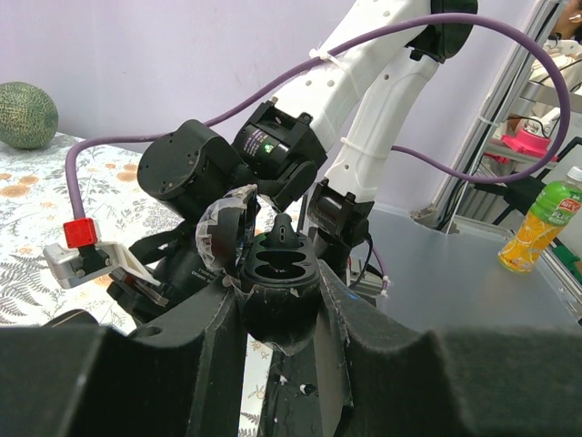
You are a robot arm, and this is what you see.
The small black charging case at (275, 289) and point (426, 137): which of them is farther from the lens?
point (426, 137)

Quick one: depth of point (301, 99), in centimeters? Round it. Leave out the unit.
33

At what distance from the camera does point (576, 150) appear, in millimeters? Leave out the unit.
1687

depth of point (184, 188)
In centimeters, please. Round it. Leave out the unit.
26

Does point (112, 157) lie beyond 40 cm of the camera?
yes

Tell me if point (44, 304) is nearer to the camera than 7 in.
no

